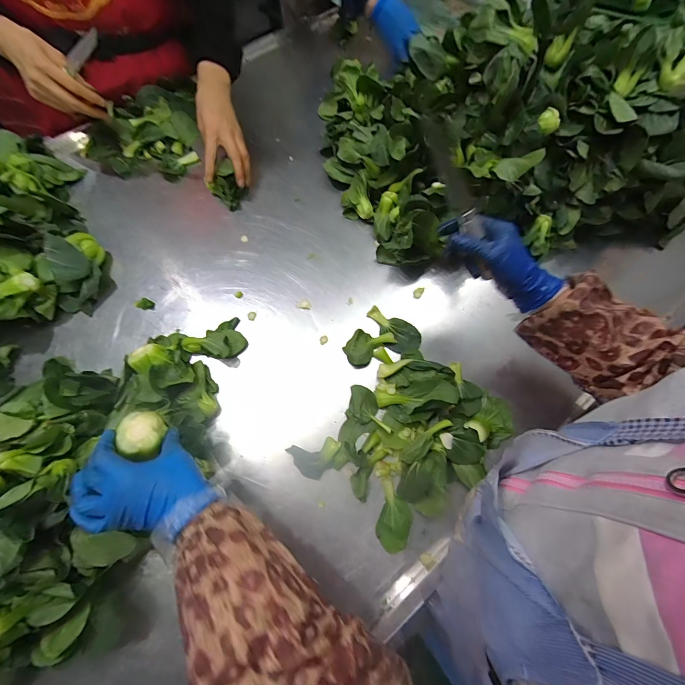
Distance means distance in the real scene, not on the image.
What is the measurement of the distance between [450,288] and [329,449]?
340 mm

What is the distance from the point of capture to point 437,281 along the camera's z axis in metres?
0.57

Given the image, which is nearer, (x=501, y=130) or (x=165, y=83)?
(x=501, y=130)

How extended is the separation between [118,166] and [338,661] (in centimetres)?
84.4

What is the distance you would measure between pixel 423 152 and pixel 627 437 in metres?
0.49

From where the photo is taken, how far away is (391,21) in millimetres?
715

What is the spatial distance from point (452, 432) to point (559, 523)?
25.2 cm

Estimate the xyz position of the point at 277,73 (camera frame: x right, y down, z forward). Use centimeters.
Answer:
(-16.7, -68.9, 81.2)

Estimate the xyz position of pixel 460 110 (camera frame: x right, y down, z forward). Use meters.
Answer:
(0.211, -0.416, 0.569)

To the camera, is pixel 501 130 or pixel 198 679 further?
pixel 501 130

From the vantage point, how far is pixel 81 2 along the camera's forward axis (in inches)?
20.65

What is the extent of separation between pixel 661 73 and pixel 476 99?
10.57 inches

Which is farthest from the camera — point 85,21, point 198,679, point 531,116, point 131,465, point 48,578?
point 85,21

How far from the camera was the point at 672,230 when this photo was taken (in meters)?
0.56

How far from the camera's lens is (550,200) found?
1.796 feet

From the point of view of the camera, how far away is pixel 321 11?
32.07 inches

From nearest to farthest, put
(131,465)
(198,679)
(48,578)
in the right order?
(198,679), (131,465), (48,578)

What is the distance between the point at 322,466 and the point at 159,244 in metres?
0.50

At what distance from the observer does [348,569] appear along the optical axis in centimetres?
42.3

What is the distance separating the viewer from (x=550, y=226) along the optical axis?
1.799ft

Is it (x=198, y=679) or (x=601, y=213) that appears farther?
(x=601, y=213)

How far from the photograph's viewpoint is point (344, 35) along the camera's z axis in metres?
0.81

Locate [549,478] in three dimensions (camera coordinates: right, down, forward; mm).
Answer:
(162, 106, 248)
